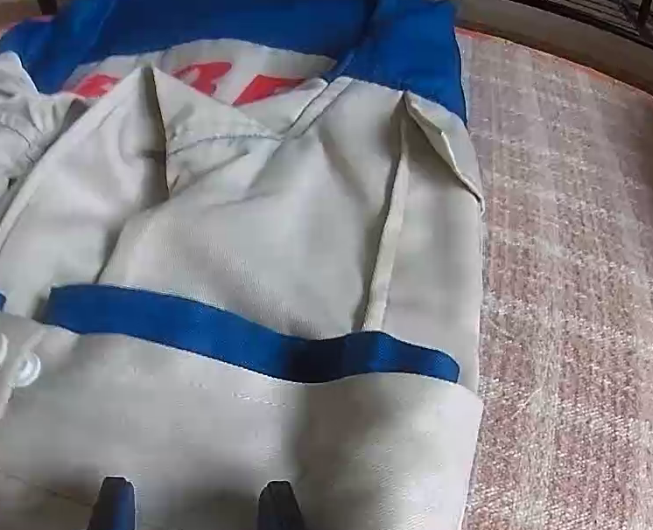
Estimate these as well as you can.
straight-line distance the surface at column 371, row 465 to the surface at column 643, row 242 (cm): 21.5
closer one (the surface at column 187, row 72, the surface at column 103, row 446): surface at column 103, row 446
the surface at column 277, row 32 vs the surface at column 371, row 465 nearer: surface at column 371, row 465
